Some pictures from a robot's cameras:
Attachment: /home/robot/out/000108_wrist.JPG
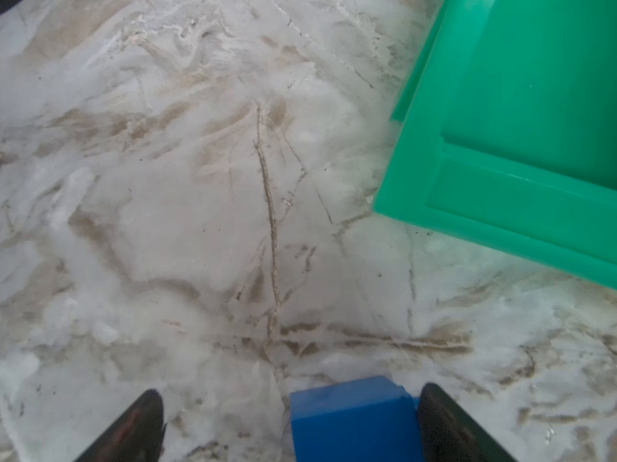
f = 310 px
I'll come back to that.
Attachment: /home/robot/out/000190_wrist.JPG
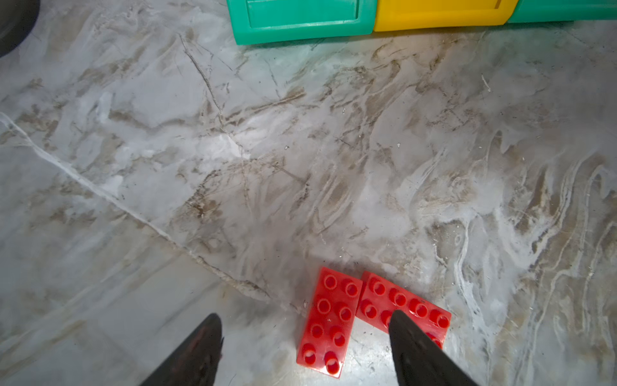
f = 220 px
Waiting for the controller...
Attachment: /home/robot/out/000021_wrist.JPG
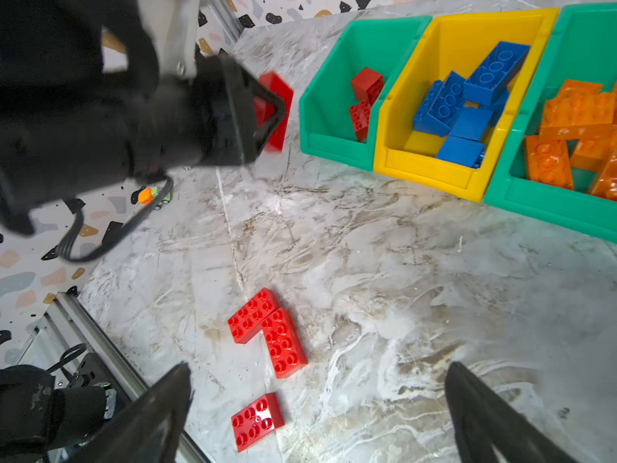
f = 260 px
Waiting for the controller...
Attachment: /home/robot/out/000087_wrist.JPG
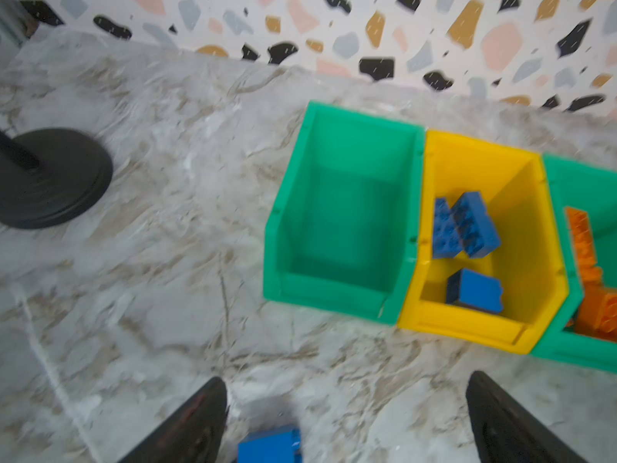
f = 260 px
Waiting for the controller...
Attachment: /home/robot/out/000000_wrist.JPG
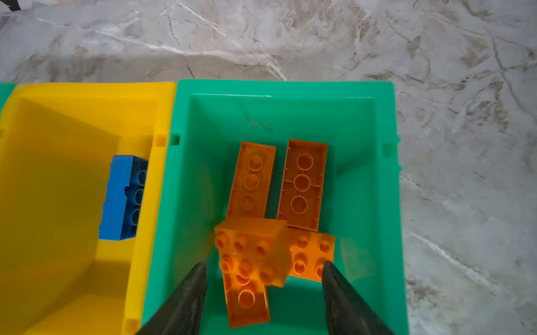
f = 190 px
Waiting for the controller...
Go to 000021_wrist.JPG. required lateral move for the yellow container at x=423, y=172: Right.
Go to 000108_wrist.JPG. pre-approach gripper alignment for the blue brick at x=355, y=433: Right by 1.9 centimetres, down by 0.1 centimetres.
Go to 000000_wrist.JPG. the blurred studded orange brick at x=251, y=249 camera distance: 10.9 centimetres.
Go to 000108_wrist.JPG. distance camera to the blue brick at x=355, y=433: 8.9 centimetres.
